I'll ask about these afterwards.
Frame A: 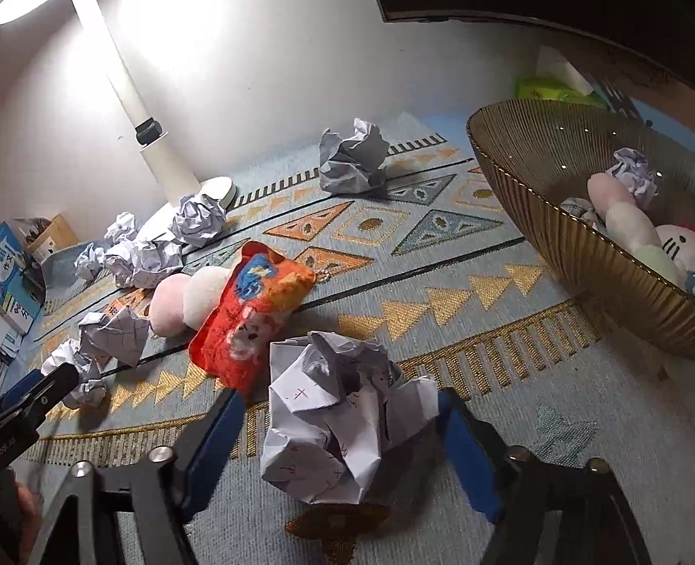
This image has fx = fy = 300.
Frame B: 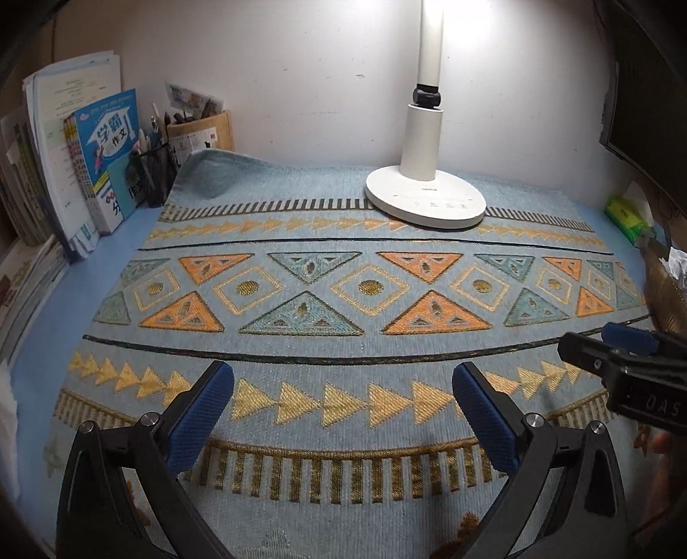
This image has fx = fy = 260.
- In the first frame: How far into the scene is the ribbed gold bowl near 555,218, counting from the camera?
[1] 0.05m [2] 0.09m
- [2]
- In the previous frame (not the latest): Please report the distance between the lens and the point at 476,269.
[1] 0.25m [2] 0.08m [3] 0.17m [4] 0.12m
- [3]
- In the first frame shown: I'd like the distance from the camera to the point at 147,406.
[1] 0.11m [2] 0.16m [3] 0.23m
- [2]
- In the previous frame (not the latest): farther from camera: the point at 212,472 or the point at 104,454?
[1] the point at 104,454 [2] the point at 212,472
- [1]
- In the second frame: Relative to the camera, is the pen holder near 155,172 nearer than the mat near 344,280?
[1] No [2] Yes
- [1]
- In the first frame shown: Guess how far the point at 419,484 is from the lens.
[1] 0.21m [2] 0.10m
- [2]
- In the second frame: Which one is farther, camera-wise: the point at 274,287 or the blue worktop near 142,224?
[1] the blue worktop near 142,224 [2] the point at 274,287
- [1]
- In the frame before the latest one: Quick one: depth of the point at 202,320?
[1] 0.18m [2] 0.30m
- [1]
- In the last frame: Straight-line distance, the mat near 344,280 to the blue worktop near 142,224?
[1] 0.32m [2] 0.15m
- [1]
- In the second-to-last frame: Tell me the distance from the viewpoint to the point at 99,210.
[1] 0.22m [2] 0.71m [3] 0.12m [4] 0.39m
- [4]
